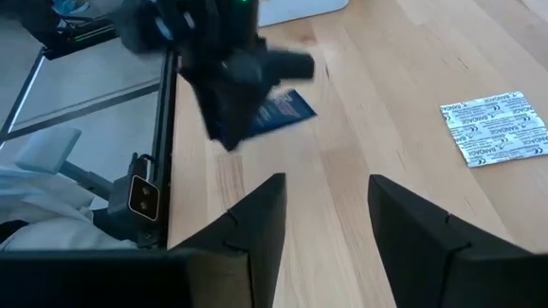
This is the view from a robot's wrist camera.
The true width of the silvery blister packet near 500,133 is 9.1 cm.
The z-distance from the camera to the silvery blister packet near 500,133 is 32.3 cm.
